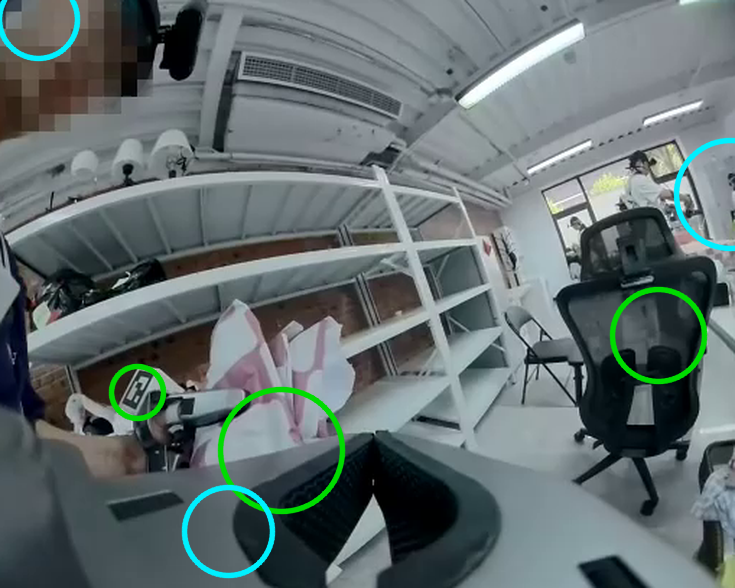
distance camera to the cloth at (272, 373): 0.7 feet
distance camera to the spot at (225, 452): 0.5 feet
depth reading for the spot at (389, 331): 3.3 feet
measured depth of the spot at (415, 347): 6.5 feet
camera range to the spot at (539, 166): 9.3 feet
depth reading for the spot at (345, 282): 5.5 feet
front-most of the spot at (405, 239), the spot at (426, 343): The spot at (405, 239)
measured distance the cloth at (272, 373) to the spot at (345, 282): 4.8 feet
